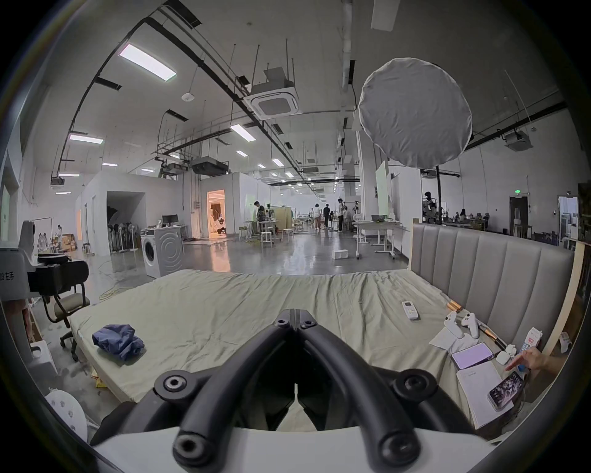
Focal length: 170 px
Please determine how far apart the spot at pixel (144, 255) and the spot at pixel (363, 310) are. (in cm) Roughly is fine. 337
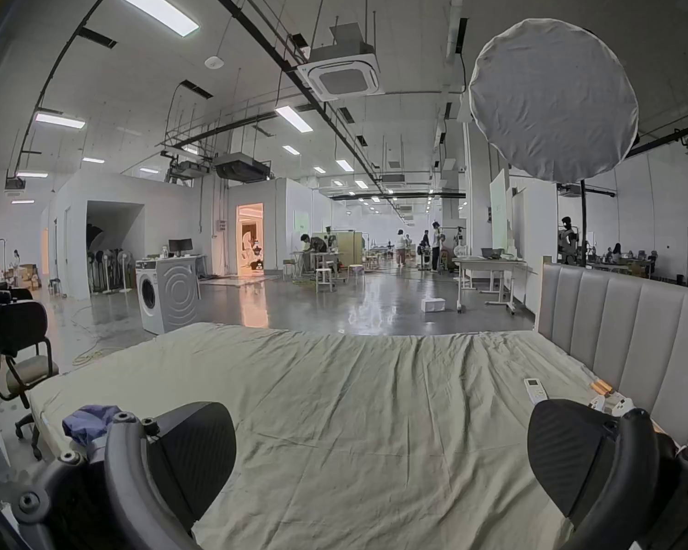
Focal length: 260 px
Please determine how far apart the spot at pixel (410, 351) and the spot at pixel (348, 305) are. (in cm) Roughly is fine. 311
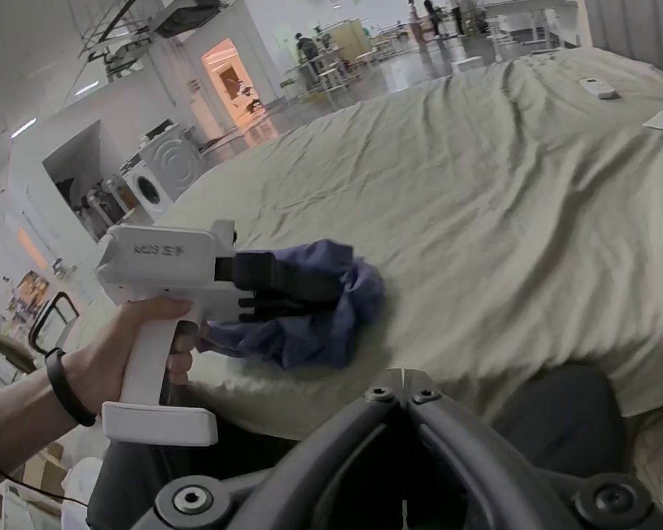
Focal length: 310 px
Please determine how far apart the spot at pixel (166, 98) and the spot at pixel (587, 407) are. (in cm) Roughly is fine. 917
